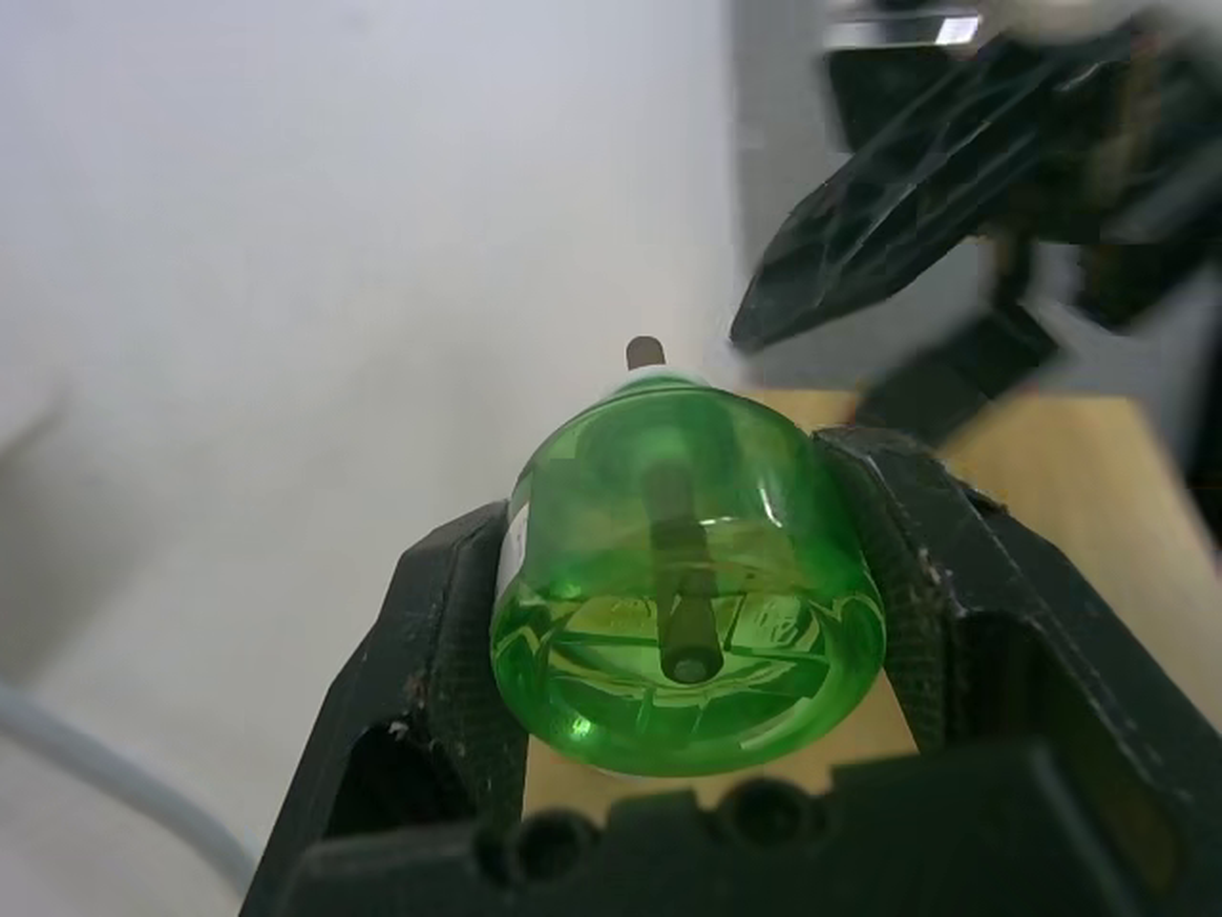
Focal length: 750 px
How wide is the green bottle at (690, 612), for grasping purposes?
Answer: 4.7 centimetres
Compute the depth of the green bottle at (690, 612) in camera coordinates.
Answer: 8.0 centimetres
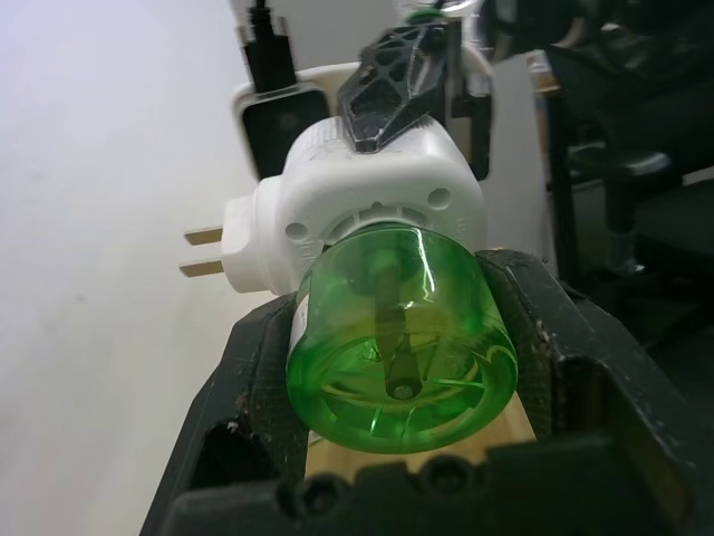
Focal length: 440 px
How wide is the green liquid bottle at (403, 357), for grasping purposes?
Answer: 4.2 centimetres
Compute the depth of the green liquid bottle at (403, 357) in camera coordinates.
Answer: 8.3 centimetres
